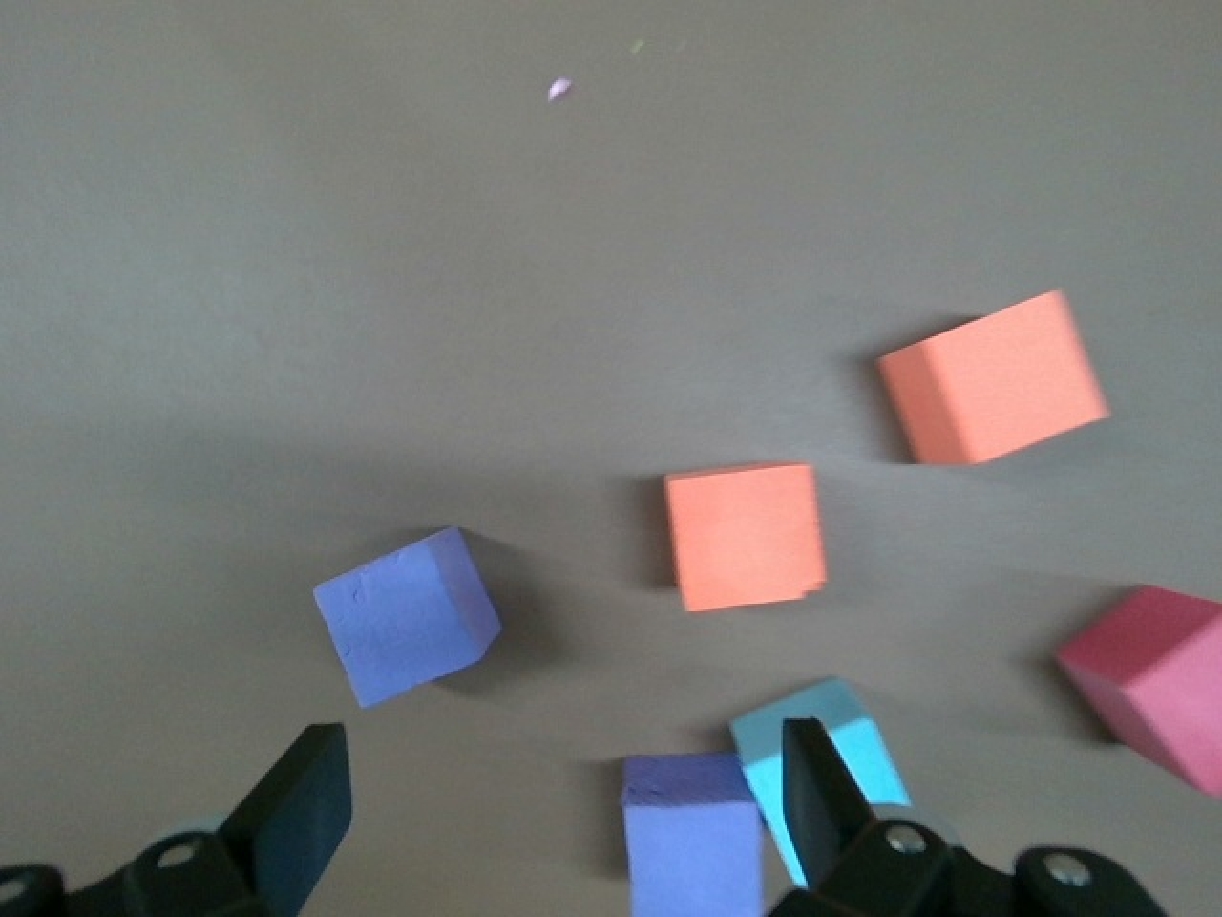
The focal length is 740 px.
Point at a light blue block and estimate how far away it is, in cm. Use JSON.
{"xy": [829, 702], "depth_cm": 35.7}
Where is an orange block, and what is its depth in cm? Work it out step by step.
Pixel: (999, 383)
Edges: (969, 324), (1017, 449)
Apparent size = sqrt((1017 - 969)**2 + (449 - 324)**2) = 134 px
Physical size ~ 5.8 cm
Depth = focal length * physical size / apparent size = 740 * 5.8 / 134 = 32.0 cm
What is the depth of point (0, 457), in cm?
39.6
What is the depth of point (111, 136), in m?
0.392
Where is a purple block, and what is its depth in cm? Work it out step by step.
Pixel: (409, 616)
Edges: (337, 649), (482, 585)
Apparent size = sqrt((482 - 337)**2 + (649 - 585)**2) = 158 px
Physical size ~ 7.3 cm
Depth = focal length * physical size / apparent size = 740 * 7.3 / 158 = 34.2 cm
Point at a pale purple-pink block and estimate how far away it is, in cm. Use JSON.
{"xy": [1142, 663], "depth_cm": 32.2}
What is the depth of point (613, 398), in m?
0.384
